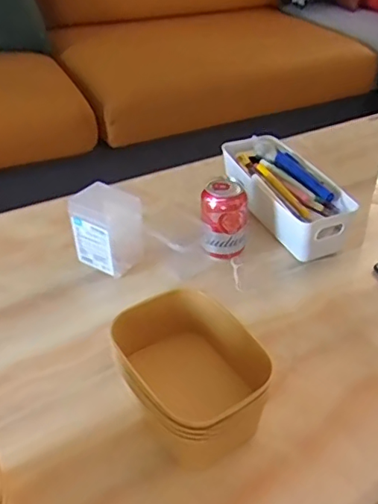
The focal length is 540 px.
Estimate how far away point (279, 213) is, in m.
0.79
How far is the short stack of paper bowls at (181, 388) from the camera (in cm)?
54.6
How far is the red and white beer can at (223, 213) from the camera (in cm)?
75.5
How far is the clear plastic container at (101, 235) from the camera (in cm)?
72.5
